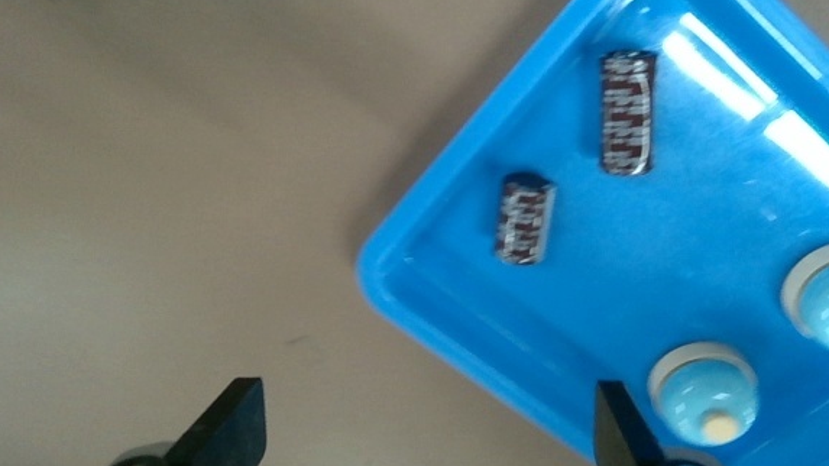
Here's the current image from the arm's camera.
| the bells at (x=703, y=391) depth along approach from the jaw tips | 169 millimeters |
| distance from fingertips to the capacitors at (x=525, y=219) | 157 millimeters |
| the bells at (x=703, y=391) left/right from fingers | 155 millimeters to the right |
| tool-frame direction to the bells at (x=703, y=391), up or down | down |
